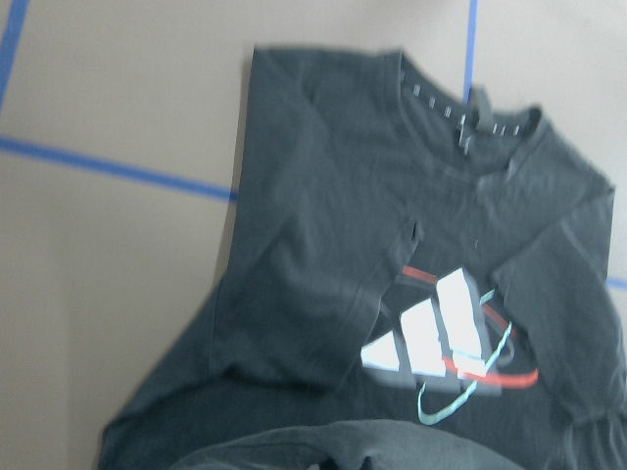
(1) I need to know if point 361,61 is closer than 24 inches to the camera. Return JSON.
Solution: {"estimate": true}
(2) I'd like to know the distance between point 386,183 and point 339,232. In inches, please. Roughly is fine. Return JSON.
Solution: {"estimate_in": 3}
(3) Tell me if point 242,79 is nearer to the camera than 9.1 inches. Return JSON.
Solution: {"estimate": false}
(4) What's the distance to point 55,303 from the camera position? In inches, please. Roughly is fine. Return JSON.
Solution: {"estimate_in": 12}
(5) Need the farther of point 386,183 and point 243,346 from the camera. Return JSON.
Solution: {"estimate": "point 386,183"}
(6) Point 475,92 or point 339,232, which one's closer? Return JSON.
Solution: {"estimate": "point 339,232"}
(7) Estimate, in the real 3D scene, the distance from point 55,303 to point 242,79. In inches, please. Roughly is fine. Return JSON.
Solution: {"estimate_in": 9}
